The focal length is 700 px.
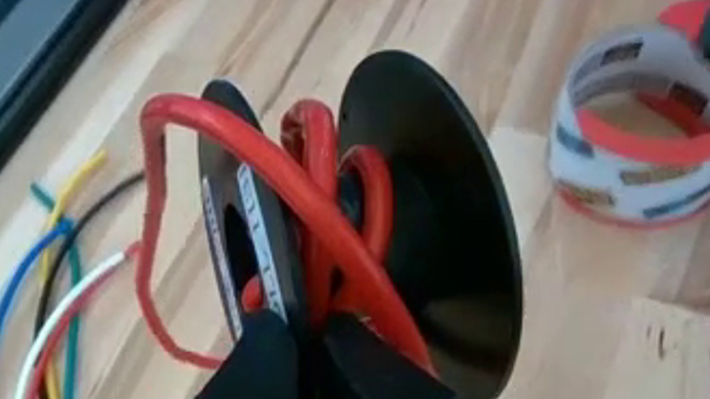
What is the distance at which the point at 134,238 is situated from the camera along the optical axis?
38.4 centimetres

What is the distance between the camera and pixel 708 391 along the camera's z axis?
0.327 m

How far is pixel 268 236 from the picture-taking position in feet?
0.360

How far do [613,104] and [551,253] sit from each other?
9.8 cm

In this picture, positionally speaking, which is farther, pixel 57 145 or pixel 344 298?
pixel 57 145

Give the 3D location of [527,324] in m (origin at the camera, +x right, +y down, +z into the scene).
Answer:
(0.079, 0.060, 0.347)

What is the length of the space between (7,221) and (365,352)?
1.224ft

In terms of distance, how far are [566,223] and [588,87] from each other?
7.2 centimetres

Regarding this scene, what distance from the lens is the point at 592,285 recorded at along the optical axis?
1.172 ft

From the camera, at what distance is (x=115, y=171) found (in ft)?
1.348

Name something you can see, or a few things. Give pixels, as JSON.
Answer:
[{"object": "red cord", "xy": [335, 244]}]

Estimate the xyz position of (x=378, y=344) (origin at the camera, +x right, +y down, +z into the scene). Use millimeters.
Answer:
(3, 19, 92)

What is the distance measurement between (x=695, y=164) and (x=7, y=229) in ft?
1.172

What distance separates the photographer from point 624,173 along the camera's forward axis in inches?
13.42

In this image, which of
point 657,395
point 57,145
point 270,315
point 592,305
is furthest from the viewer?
point 57,145

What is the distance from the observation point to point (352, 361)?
0.085 metres

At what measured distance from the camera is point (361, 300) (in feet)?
0.352

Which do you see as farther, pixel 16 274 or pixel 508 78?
pixel 508 78
